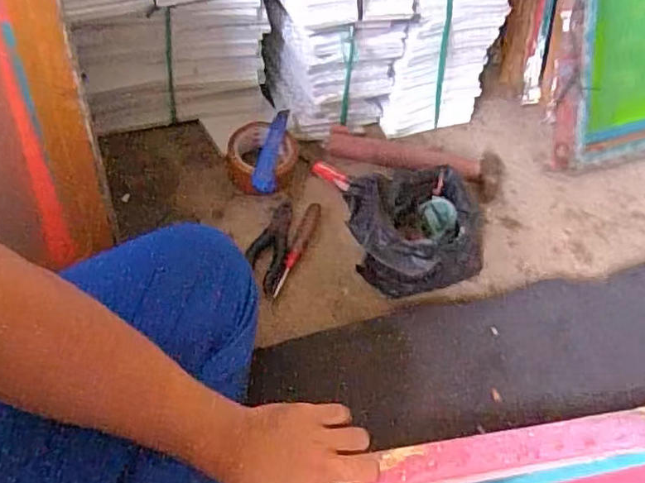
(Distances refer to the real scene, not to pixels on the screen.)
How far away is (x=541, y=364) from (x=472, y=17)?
47.7cm

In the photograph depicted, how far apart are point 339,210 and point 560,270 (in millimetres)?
312

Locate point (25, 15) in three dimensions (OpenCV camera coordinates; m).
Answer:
(-0.278, -0.213, 0.532)

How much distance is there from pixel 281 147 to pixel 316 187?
3.12 inches

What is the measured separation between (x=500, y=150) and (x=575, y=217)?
15.0 centimetres

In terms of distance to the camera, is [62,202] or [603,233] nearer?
[62,202]

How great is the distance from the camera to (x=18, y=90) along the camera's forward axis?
1.902 ft

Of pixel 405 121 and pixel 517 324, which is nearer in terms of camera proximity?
pixel 517 324

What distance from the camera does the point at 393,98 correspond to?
0.897m

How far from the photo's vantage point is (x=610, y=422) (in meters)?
0.642

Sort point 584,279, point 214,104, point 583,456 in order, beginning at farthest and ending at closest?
point 214,104, point 584,279, point 583,456

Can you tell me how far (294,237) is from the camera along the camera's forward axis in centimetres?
80.2

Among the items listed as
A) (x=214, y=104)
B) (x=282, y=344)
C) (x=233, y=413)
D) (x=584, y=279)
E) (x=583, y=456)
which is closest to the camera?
(x=233, y=413)

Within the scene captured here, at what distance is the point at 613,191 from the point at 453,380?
40.6 centimetres

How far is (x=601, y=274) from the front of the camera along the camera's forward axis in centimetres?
80.4

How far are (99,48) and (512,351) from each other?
25.46 inches

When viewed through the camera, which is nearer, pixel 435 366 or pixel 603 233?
pixel 435 366

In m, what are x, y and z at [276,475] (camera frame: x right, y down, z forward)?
(-0.039, 0.192, 0.509)

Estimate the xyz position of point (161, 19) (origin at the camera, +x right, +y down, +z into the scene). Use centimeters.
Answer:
(-20.8, -28.9, 73.7)

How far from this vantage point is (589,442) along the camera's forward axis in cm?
63.0

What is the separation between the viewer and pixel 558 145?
0.869 metres

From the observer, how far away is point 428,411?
69.8 cm

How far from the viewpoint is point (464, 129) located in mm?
932
